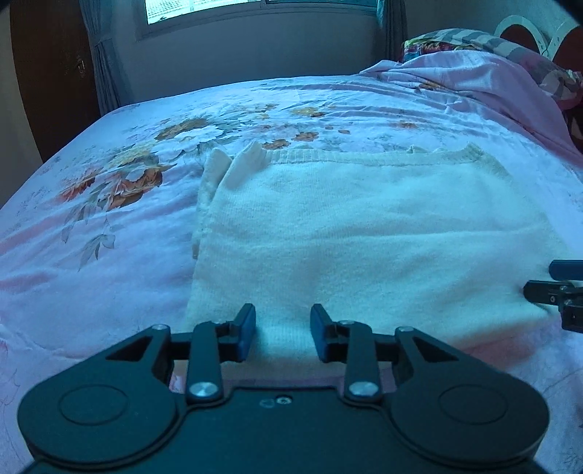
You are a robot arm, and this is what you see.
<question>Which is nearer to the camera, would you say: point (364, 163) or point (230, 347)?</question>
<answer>Point (230, 347)</answer>
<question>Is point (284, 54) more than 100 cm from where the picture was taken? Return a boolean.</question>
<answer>True</answer>
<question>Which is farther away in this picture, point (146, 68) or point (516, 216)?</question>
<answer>Point (146, 68)</answer>
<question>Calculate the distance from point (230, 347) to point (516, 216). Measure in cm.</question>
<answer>Approximately 33.0 cm</answer>
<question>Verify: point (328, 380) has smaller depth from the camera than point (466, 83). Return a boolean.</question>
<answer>True</answer>
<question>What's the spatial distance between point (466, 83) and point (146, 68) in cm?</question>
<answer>Approximately 185.2 cm</answer>
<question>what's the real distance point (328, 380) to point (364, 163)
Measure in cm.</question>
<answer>Approximately 27.5 cm</answer>
